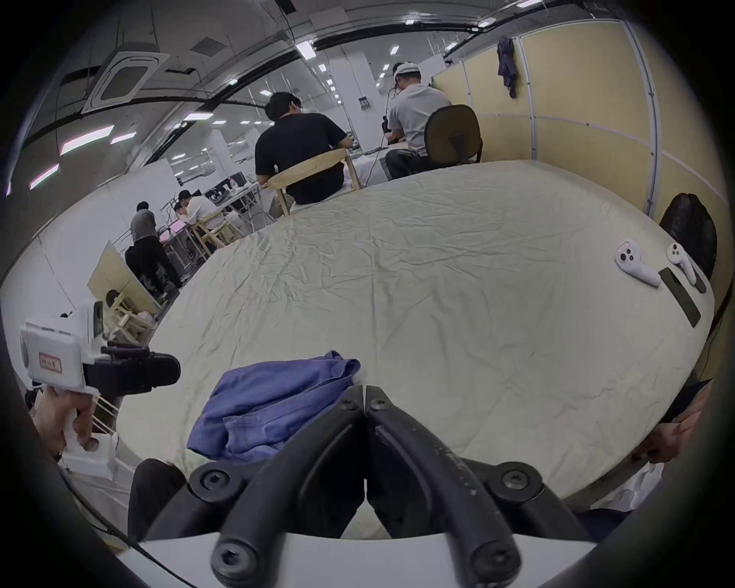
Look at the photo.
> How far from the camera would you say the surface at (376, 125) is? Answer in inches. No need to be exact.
about 193 inches
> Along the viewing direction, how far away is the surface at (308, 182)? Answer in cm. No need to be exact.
about 115 centimeters
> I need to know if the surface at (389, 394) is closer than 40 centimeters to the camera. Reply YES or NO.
YES
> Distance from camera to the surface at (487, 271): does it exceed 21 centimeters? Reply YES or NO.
YES
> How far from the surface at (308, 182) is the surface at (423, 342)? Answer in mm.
about 1198 millimeters
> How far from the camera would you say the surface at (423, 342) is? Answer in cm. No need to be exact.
about 30 centimeters
